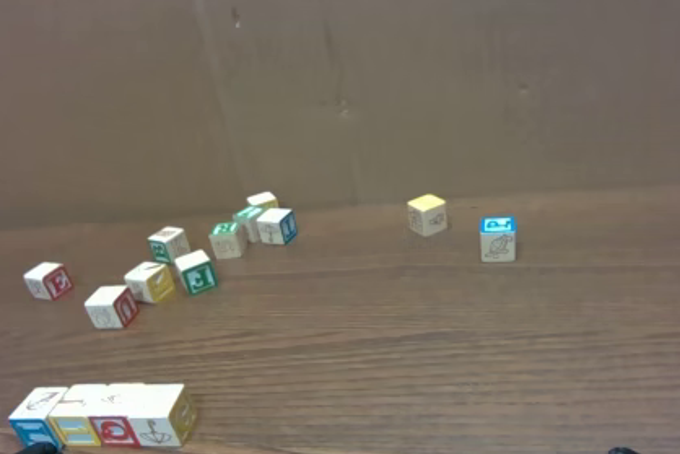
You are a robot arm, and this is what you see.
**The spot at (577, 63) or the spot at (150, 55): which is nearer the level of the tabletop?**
The spot at (577, 63)

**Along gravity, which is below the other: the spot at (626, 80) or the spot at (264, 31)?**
The spot at (626, 80)

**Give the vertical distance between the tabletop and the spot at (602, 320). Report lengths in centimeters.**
0.0 cm

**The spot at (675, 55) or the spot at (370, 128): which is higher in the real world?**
The spot at (675, 55)

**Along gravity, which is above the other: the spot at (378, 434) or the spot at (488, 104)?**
The spot at (488, 104)

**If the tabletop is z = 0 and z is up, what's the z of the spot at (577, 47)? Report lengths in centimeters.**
14.8 cm

